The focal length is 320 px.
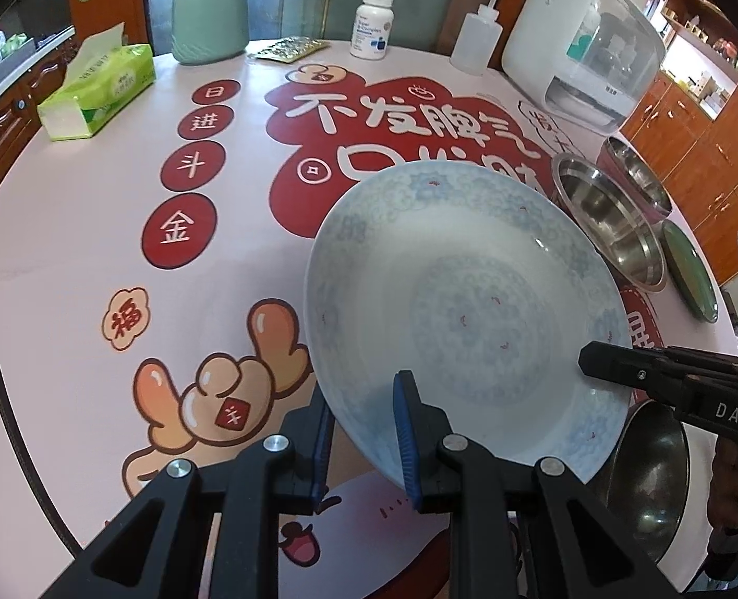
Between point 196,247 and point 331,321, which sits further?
point 196,247

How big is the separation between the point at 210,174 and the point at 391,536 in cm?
25.9

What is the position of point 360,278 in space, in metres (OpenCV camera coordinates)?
(-0.004, -0.009, 0.140)

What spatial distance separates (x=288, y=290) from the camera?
6.92 inches

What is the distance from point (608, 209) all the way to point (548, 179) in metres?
0.075

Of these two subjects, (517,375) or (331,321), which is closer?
(331,321)

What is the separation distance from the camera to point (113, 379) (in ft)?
0.426

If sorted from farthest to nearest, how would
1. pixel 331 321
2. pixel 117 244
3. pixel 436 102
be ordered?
pixel 436 102 > pixel 117 244 > pixel 331 321

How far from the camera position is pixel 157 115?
0.770ft

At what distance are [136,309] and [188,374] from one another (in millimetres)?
53

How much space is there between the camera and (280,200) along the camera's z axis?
20.5 centimetres

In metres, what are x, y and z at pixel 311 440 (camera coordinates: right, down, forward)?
(-0.015, 0.038, 0.080)

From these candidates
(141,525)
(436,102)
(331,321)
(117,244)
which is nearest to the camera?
(141,525)

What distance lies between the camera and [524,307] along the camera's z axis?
0.525ft

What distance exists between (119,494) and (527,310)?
240 millimetres

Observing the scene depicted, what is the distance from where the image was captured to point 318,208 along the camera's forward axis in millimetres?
207

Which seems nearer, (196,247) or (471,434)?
(471,434)

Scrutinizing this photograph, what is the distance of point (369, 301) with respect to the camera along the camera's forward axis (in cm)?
13.9

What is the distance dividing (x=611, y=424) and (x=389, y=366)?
4.65 inches

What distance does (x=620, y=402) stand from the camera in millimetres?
121

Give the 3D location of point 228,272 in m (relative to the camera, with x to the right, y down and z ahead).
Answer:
(-0.081, -0.016, 0.174)

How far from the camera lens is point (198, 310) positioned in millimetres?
159

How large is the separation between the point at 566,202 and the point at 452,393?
166 millimetres
